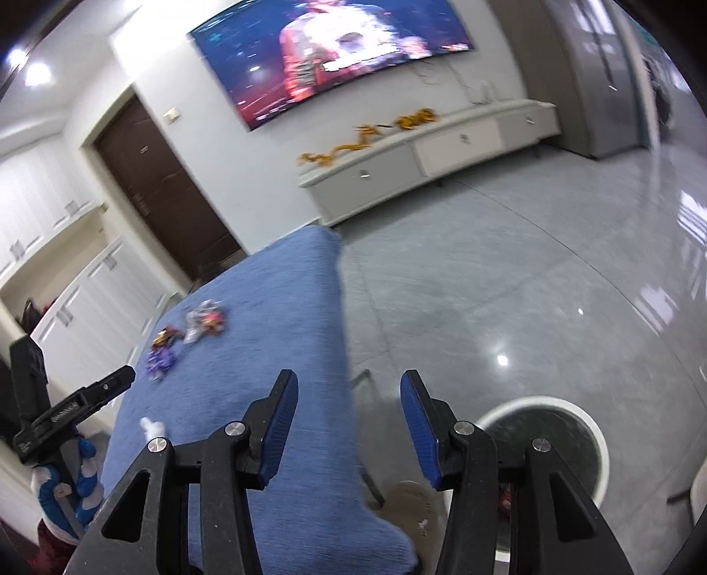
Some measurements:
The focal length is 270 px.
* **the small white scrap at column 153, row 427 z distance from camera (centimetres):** 33.8
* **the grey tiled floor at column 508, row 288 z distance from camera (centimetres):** 81.4
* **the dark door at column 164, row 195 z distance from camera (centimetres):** 193.9
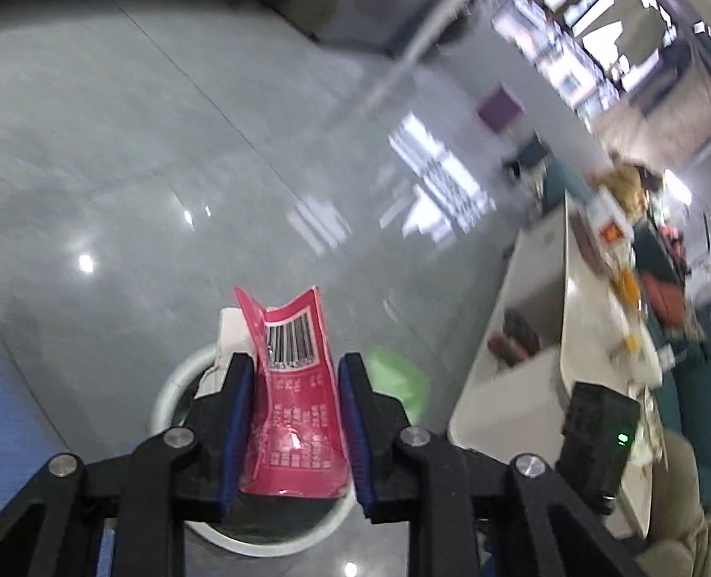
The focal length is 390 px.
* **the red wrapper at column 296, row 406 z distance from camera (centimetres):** 10.3
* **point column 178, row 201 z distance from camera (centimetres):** 79.3
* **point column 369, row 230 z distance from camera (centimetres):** 118.6
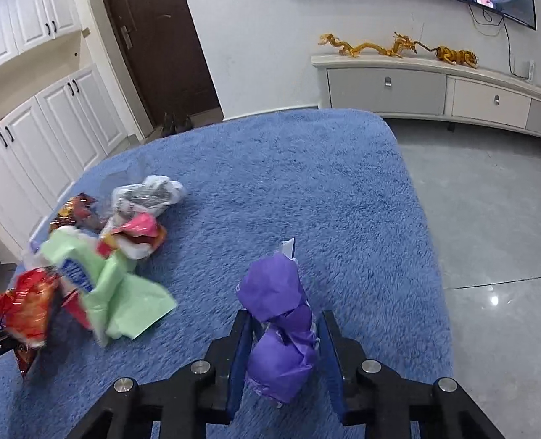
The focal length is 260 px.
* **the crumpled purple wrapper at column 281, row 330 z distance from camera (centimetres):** 10.5
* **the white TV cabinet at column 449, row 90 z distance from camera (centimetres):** 93.6
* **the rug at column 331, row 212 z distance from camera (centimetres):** 19.0
